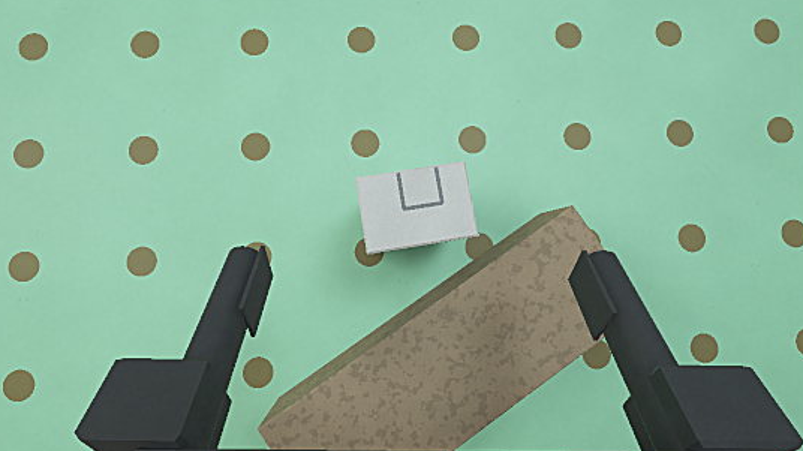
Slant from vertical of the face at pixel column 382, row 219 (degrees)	90 deg
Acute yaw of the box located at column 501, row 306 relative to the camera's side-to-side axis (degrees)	35 deg
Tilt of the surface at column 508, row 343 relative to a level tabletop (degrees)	0 deg
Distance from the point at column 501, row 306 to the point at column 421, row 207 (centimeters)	6 cm
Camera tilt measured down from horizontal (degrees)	84 deg
